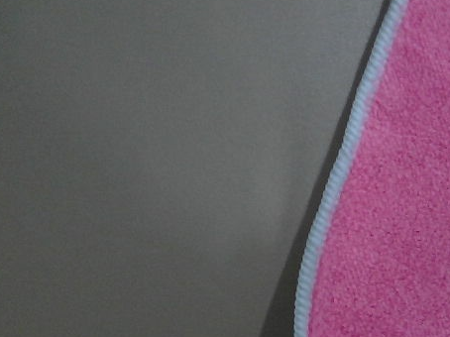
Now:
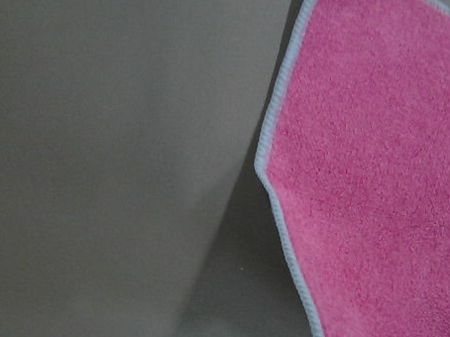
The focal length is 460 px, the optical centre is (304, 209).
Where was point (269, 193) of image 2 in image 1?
moved
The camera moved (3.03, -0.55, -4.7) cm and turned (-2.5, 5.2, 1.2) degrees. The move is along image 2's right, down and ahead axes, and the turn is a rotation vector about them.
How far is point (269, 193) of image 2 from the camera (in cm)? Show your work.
Same point in image 1: it moved, so can't triangulate
Depth ≈ 21.7 cm
